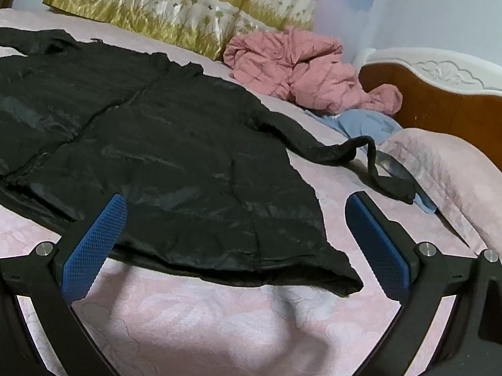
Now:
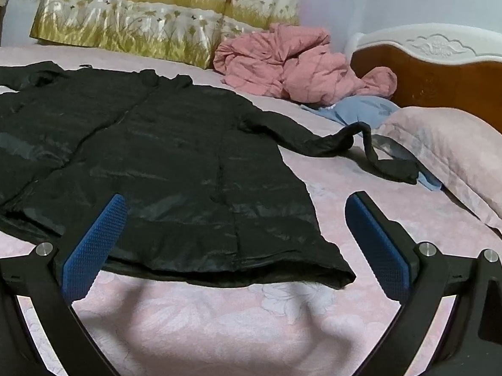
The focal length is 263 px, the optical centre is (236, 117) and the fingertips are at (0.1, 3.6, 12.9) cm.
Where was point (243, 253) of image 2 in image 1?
[261, 254]
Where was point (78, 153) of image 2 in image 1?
[88, 128]
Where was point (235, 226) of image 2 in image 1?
[252, 225]
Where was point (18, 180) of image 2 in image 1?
[25, 152]
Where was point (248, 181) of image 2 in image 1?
[259, 180]
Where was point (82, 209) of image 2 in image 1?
[93, 192]
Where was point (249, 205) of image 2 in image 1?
[261, 204]
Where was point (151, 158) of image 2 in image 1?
[164, 145]
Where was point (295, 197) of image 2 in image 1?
[304, 202]
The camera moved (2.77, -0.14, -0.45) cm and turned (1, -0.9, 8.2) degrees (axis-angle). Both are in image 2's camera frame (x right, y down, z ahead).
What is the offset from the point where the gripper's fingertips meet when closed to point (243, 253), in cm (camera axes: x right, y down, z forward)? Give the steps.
In image 1: (261, 254)
Lens distortion: too large to triangulate
Depth ~ 16.1 cm
Right of the camera ~ 0.4 cm
Down from the camera ~ 9.3 cm
Offset = (right, down, depth) - fingertips = (0.4, 9.3, 16.1) - (0.1, 3.6, 12.9) = (0.3, 5.7, 3.2) cm
Between the fingers? no
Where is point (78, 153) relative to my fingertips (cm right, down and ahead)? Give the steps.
In image 1: (88, 128)
Lens distortion: too large to triangulate
Depth ~ 25.6 cm
Right of the camera ~ -17.9 cm
Down from the camera ~ 4.1 cm
Offset = (right, down, depth) - fingertips = (-17.9, 4.1, 25.6) - (0.1, 3.6, 12.9) = (-18.0, 0.5, 12.7) cm
Between the fingers? no
